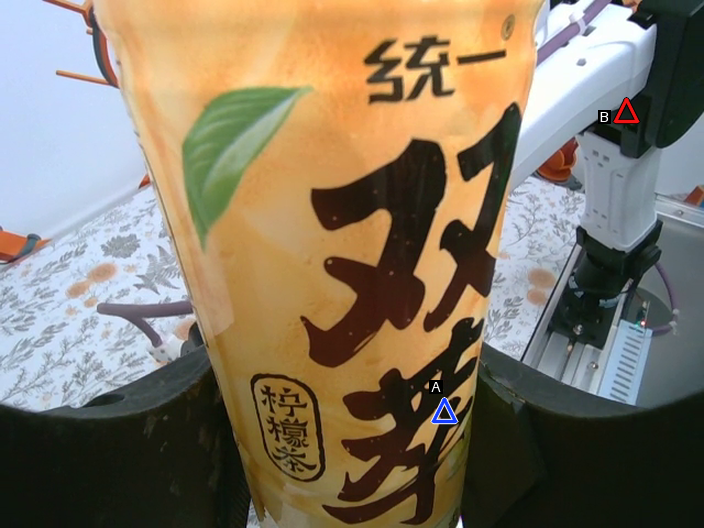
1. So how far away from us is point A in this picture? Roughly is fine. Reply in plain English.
Roughly 74 mm.
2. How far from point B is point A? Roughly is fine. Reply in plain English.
That's roughly 306 mm.
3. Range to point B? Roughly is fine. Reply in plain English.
290 mm, roughly.
